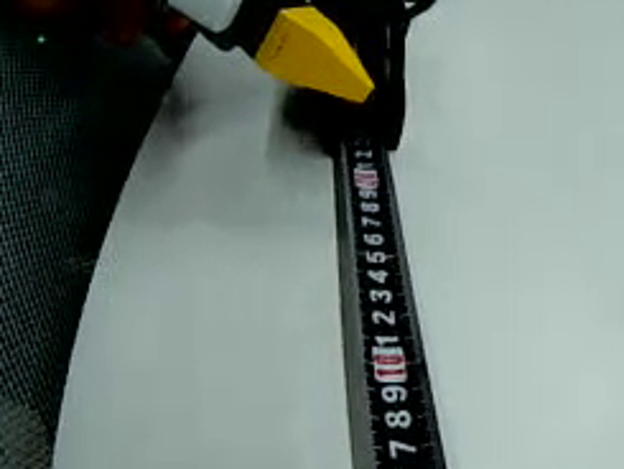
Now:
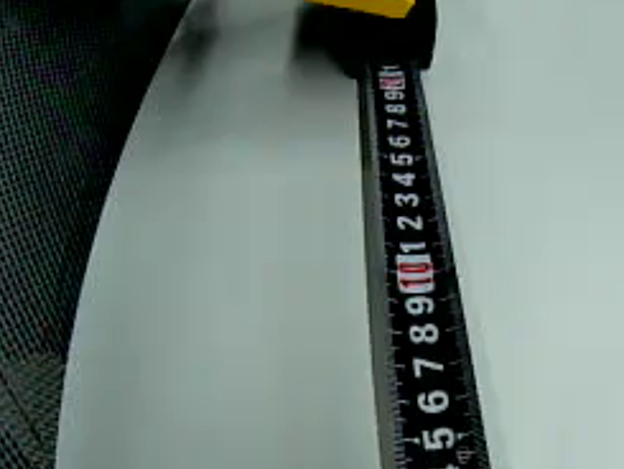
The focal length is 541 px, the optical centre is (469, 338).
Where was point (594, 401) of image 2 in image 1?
[552, 453]
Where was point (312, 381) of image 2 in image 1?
[297, 436]
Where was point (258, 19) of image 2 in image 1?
[243, 89]
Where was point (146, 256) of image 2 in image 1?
[137, 316]
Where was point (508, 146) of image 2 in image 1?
[471, 227]
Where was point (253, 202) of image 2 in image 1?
[238, 272]
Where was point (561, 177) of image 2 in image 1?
[519, 255]
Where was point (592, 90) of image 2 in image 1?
[546, 174]
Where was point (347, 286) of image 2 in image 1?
[328, 352]
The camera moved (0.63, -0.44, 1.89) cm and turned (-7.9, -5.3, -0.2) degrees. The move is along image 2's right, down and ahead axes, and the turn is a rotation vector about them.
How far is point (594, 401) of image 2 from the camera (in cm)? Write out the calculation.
Same point in image 1: (552, 453)
Lens distortion: small
Without the rotation = (552, 453) rotated by (7.9, 5.3, 0.2) degrees = (602, 379)
Parallax in y = 379 - 401 = -22 px
Pixels from centre = 379 - 338 = 41 px
Depth = (focal length · move down - pixels from centre · move ahead) / parallax = (541 · (-0.44) - 41 · 1.89) / (-22) = (-238.04 - 77.49) / (-22) = -315.53 / (-22) = 14.3 cm
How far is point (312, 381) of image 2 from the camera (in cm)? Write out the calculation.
Same point in image 1: (297, 436)
Lens distortion: too large to triangulate
Depth by eye ≈ 15.3 cm
